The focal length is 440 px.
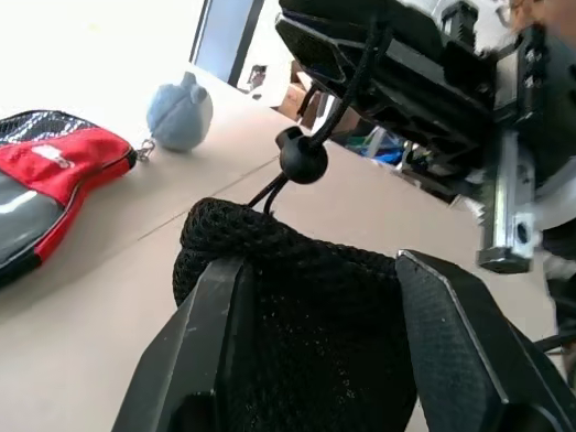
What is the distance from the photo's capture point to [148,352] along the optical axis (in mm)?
69

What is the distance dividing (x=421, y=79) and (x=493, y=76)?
0.04m

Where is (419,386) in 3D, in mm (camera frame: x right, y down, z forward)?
(26, 34, 85)

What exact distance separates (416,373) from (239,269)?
42 mm

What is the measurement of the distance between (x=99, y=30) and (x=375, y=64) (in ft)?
2.34

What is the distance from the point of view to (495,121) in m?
0.15

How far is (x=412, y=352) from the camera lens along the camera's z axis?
93 mm

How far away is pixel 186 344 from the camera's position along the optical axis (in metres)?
0.07

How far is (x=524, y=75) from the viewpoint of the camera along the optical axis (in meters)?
0.14

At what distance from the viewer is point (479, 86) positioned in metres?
0.15

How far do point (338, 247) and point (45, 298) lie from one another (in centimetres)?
24.3

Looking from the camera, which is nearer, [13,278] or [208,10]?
[13,278]

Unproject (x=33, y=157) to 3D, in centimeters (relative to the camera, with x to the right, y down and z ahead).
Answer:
(-20.8, -4.8, 34.9)

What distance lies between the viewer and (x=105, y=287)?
30.2 centimetres

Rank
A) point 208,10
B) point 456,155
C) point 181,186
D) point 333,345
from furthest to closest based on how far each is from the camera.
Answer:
point 208,10 > point 181,186 > point 456,155 > point 333,345

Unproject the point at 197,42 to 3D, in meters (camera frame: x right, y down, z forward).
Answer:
(-0.257, -0.494, 1.242)

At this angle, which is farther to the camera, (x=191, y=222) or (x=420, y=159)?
(x=420, y=159)

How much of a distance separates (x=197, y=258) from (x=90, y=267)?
24.4cm

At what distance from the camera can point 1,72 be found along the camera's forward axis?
476mm

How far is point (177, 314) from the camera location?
0.243ft

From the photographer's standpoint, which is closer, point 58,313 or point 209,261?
point 209,261

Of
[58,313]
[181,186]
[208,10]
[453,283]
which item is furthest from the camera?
[208,10]

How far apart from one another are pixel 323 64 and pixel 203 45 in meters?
1.21
